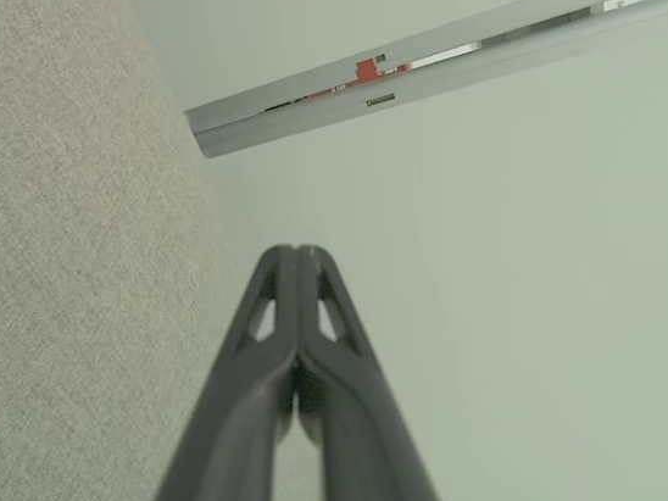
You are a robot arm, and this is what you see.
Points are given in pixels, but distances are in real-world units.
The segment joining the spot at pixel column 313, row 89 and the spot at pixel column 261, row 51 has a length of 7.9 centimeters.
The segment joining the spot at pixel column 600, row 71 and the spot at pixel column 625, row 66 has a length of 2.8 centimeters.
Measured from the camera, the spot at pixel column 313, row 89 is 73.0 centimeters away.
